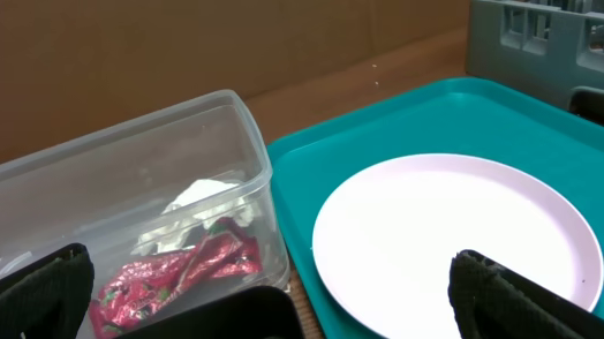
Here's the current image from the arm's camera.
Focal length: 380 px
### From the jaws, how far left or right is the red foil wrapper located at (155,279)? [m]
0.092 metres to the left

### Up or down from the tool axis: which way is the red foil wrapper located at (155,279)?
down

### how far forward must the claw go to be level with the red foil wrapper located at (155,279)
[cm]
14.1 centimetres

